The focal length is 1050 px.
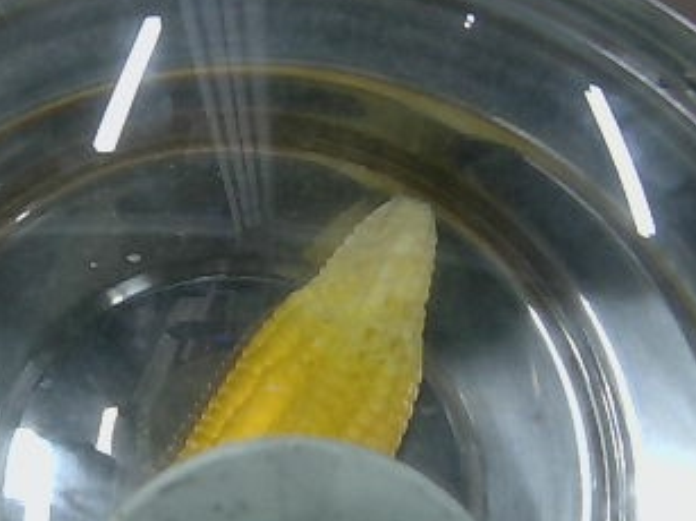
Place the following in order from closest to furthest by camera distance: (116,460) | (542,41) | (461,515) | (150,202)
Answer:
1. (461,515)
2. (542,41)
3. (150,202)
4. (116,460)

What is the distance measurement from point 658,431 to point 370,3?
113 mm

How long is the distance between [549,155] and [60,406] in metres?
0.146

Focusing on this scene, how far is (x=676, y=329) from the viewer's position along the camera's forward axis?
0.216m

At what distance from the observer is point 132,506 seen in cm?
16.1

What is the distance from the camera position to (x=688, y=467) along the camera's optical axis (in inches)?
9.06

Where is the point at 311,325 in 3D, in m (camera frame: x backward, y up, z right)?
(-0.228, -0.014, -0.008)

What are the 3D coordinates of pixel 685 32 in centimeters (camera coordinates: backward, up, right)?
(-20.0, 4.1, 6.1)

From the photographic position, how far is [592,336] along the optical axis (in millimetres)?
246

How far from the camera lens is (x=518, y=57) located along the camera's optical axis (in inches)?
8.08

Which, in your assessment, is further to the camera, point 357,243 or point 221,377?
point 221,377

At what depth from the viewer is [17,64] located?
0.195 m

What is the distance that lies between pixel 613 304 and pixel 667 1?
0.143m

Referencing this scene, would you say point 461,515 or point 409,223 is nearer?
point 461,515

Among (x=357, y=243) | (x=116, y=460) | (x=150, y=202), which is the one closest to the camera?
(x=357, y=243)

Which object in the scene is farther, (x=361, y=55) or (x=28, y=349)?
(x=28, y=349)

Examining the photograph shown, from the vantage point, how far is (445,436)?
10.84 inches

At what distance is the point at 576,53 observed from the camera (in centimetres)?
20.3

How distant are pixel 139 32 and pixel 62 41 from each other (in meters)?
0.015

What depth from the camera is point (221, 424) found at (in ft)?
0.720

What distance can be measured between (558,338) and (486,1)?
0.090 m

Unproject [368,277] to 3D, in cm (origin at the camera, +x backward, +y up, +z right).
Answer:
(-23.4, -0.4, 0.4)

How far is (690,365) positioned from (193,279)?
124mm
